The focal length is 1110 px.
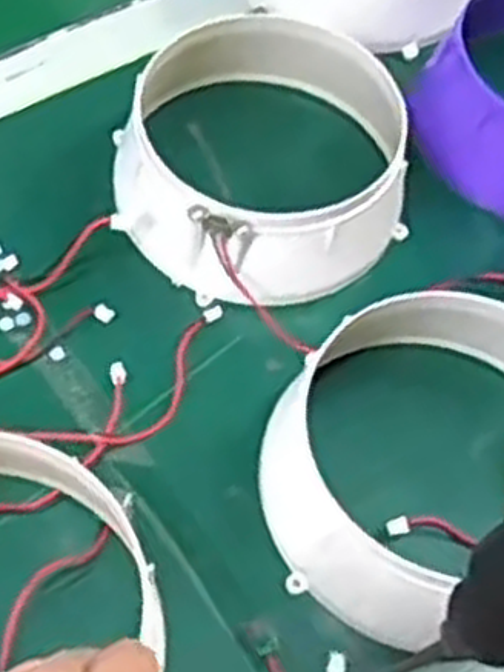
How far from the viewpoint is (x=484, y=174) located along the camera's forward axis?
1.667 ft

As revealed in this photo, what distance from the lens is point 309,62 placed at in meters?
0.50

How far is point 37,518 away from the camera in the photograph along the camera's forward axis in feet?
1.34

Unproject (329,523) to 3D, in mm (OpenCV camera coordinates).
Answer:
(26, 64, 385)

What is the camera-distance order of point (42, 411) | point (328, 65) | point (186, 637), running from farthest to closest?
point (328, 65) > point (42, 411) > point (186, 637)

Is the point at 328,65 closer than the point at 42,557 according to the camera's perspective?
No

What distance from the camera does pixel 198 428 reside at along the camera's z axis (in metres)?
0.44

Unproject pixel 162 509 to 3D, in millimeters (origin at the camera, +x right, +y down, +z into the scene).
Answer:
(-34, 65, 419)

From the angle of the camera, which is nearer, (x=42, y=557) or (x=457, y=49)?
(x=42, y=557)

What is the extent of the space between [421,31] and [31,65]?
0.19 meters

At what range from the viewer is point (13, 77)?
1.704ft

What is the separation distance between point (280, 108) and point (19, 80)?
0.12m

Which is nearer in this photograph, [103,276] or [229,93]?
[103,276]

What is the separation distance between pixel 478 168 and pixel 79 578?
256 mm

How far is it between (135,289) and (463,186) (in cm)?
16.3

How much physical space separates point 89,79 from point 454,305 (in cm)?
21.2

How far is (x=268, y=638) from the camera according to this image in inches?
15.16

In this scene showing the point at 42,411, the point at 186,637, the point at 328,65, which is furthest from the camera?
the point at 328,65

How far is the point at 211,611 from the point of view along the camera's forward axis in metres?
0.40

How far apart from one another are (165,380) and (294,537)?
86 millimetres

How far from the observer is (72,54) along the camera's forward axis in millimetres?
530

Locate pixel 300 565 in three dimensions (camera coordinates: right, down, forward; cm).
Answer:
(1.7, 8.2, 40.5)

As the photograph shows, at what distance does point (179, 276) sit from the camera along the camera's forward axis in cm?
47.2
